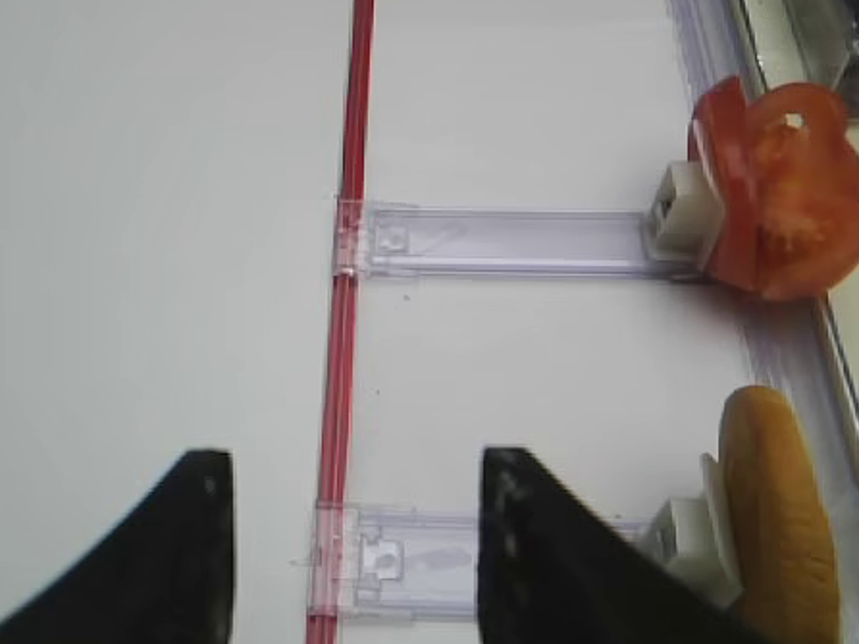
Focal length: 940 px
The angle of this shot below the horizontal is 58°.
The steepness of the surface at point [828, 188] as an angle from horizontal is 32°.
